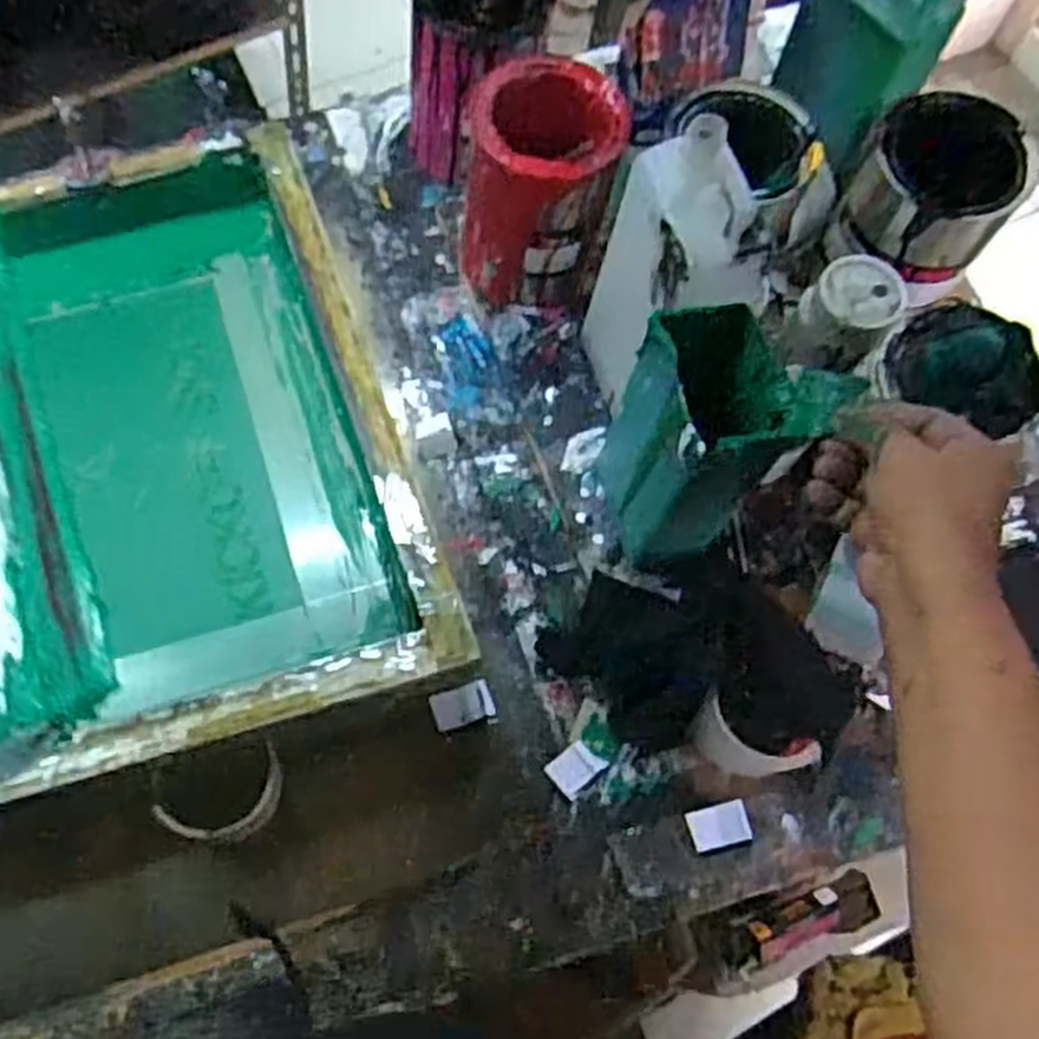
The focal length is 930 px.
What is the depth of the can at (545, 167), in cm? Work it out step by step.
Edges: (550, 54), (536, 308)
Actual span ≈ 19.5 cm
Apparent span = √((550 - 536)² + (308 - 54)²) = 254 px
Depth = focal length · actual span / apparent span = 930 · 19.5 / 254 = 71.4 cm
